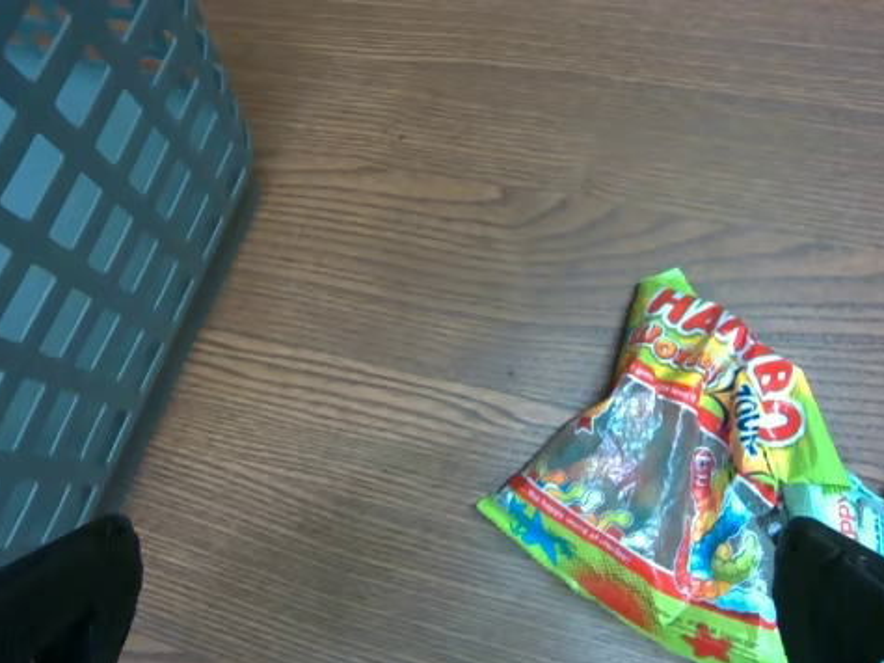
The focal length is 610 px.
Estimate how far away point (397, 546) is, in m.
0.305
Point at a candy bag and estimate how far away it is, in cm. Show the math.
Pixel: (639, 505)
Edges: (613, 610), (793, 365)
Span in pixels = √((793 - 613)² + (610 - 365)²) = 304 px
Actual span ≈ 13.5 cm
Distance = focal length · actual span / span in pixels = 610 · 13.5 / 304 = 27.1 cm
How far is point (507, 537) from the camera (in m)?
0.301
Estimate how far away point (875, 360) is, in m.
0.310
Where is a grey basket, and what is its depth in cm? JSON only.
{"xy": [56, 192], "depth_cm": 20.4}
